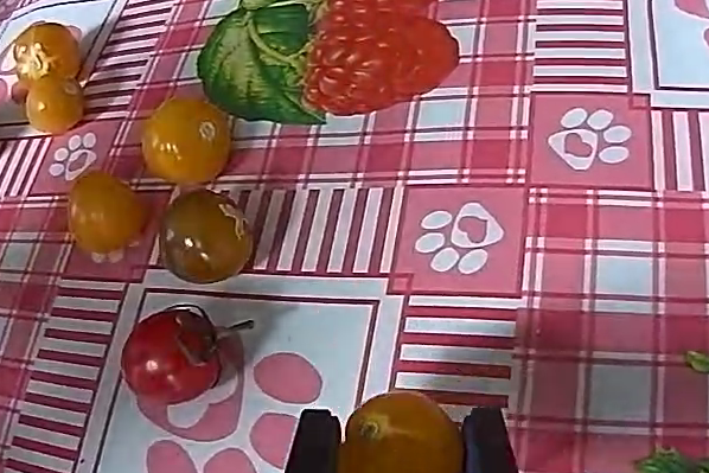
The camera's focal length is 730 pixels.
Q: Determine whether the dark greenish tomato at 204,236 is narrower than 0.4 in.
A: No.
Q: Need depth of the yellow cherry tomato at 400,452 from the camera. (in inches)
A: 4.3 in.
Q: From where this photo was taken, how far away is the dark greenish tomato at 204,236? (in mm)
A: 164 mm.
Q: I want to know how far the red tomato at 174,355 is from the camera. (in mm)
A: 148 mm.
